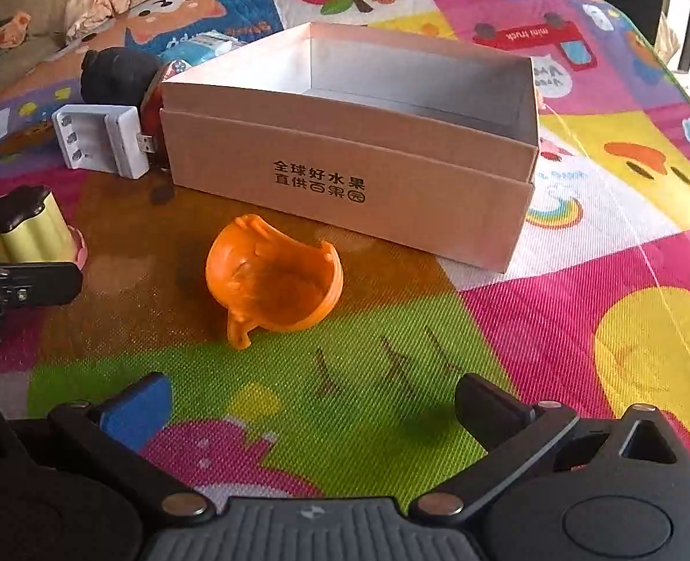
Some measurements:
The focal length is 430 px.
Between the orange plastic cup-like toy at 275,283 and the point at 622,50, the one that lies farther from the camera is the point at 622,50.
Ranking the pale cardboard box at 365,182 and the point at 619,220 by depth, the farther comes out as the point at 619,220.
For the bright patchwork cartoon play mat at 597,242 versus the point at 464,88, closer to the camera is the bright patchwork cartoon play mat at 597,242.
The point at 544,539 is at a depth of 5 cm.
The z-distance from the camera to the point at 188,401 is 15 cm.
